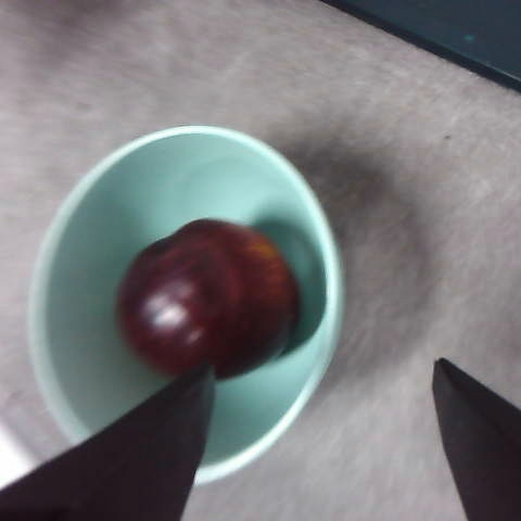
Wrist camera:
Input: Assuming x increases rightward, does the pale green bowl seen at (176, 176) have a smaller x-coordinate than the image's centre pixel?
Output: Yes.
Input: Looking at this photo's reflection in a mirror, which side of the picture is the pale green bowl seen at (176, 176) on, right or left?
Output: Right.
